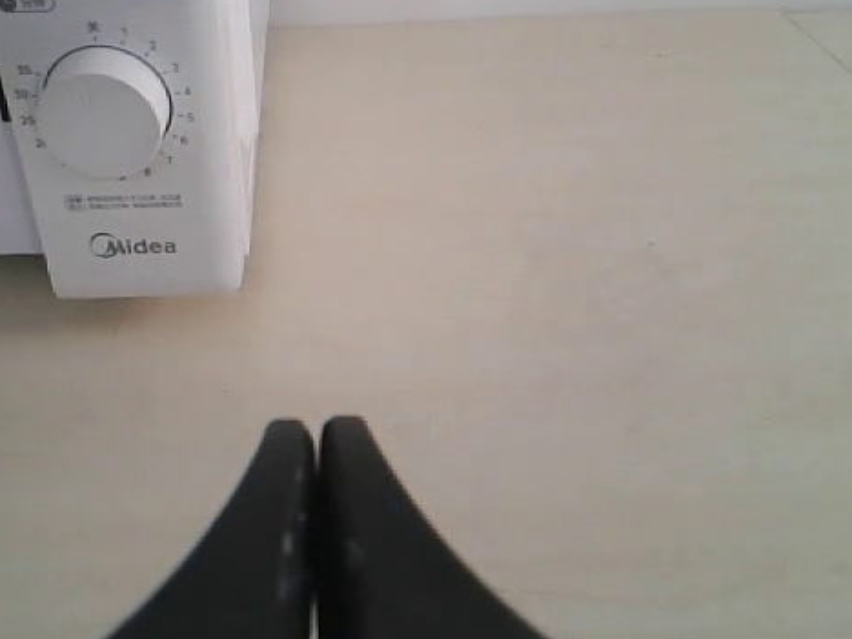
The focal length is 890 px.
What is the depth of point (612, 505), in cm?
31.7
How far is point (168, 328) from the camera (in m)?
0.400
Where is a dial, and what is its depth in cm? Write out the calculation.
Position in the image: (102, 108)
Edge pixels: (78, 174), (127, 51)
Apparent span = √((127 − 78)² + (174 − 51)²) = 132 px
Actual span ≈ 5.0 cm
Distance from the camera = focal length × actual span ÷ apparent span = 890 × 5.0 ÷ 132 = 33.7 cm
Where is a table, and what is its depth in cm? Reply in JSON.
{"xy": [561, 208], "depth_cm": 46.8}
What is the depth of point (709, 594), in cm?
28.9
